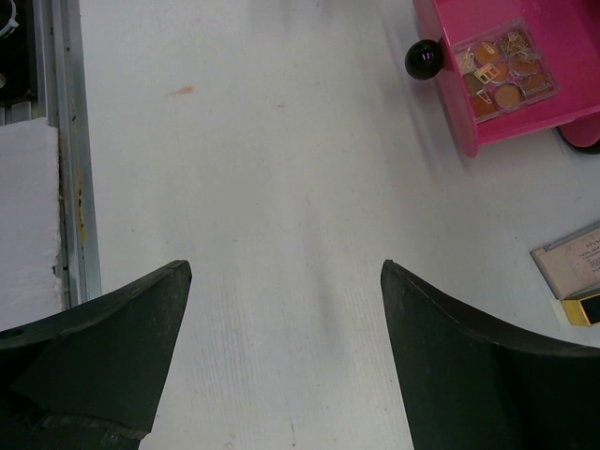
How wide does the black knob measure? Round it. Say it as you would aloud. Three centimetres.
how far away is the black knob from the camera in this shot
Round it. Say it as you would aloud. Twenty-nine centimetres.
How far from the camera would you say the drawer is? Round it. Say it as you would aloud. Twenty-eight centimetres.
